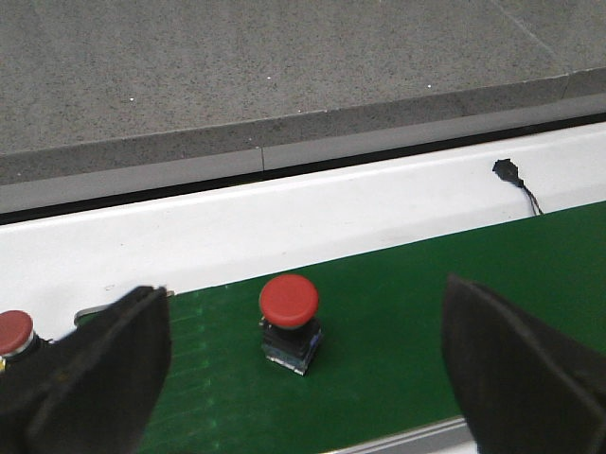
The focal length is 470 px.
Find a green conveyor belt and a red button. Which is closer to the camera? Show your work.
Green conveyor belt: pixel (375, 382), depth ≈ 33.7 cm
Red button: pixel (289, 298), depth ≈ 30.4 cm
Comparison: 30.4 < 33.7
Closer to the camera: red button
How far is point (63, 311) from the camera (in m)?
0.457
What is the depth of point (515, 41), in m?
0.609
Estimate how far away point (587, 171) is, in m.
0.578
